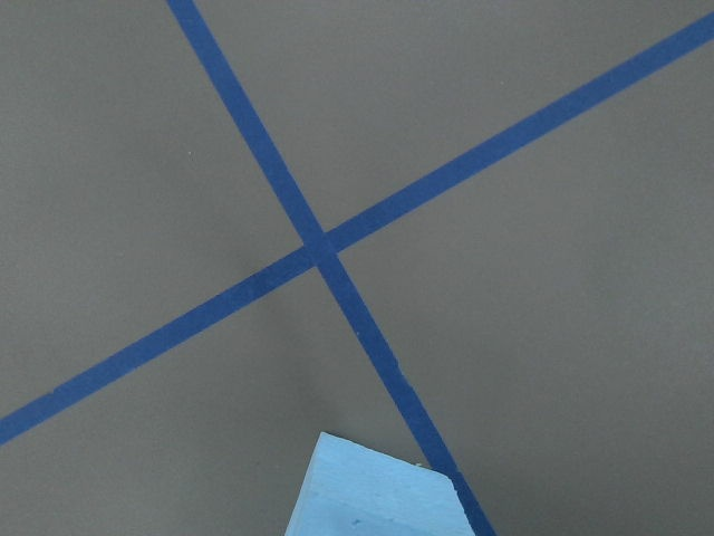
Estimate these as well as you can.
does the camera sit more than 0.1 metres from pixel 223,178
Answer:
yep
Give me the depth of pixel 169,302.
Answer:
Its depth is about 0.224 metres.
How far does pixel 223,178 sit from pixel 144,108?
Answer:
Roughly 0.045 metres in a straight line.
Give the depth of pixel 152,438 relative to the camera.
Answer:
Its depth is about 0.226 metres.
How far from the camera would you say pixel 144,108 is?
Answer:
Estimated at 0.223 metres.
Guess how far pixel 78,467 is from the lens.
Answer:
I'd say 0.226 metres.
